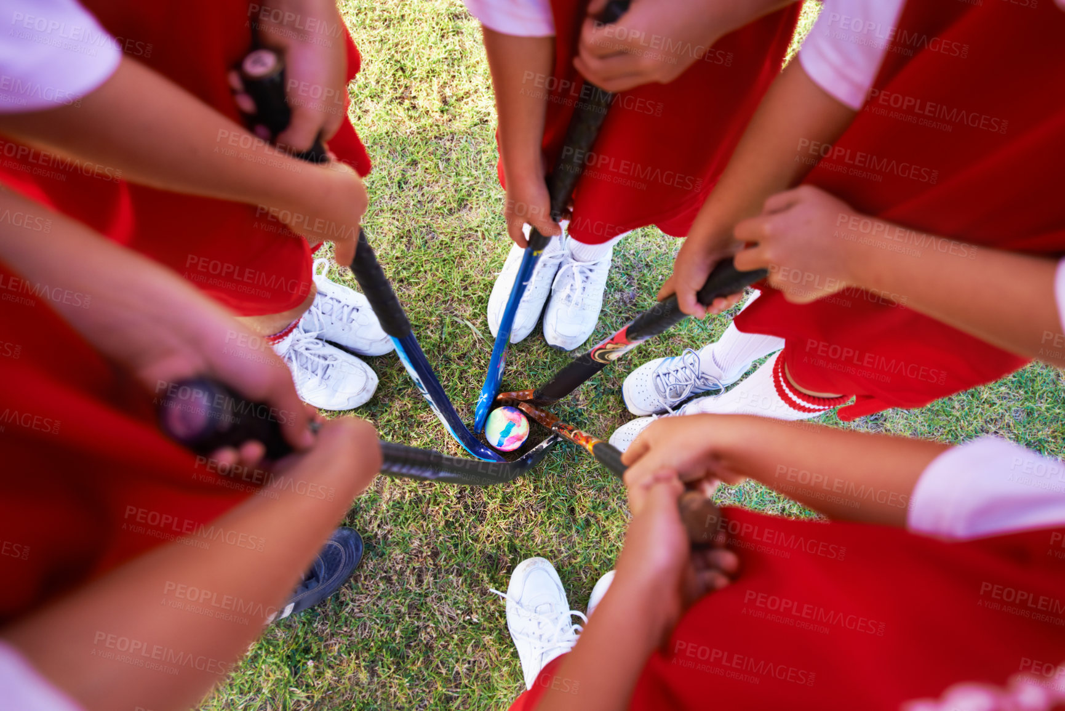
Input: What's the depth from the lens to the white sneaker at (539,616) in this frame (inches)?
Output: 38
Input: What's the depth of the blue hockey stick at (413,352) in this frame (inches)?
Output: 34
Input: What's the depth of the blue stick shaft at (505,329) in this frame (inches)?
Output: 40
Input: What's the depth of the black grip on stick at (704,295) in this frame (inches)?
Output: 29
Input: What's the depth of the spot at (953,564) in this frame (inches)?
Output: 18
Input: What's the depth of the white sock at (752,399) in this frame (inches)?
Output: 39
